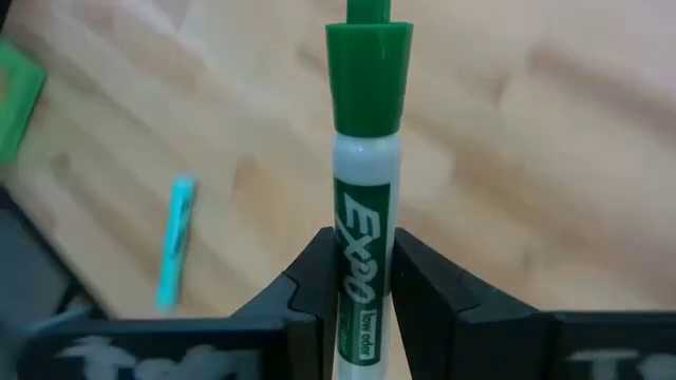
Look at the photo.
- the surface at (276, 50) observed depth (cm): 28.8
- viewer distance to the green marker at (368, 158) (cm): 7.9
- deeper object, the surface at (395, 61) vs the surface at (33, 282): surface at (33, 282)
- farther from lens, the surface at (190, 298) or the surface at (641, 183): surface at (190, 298)
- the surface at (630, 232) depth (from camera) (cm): 20.3
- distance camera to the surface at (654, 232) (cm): 19.9
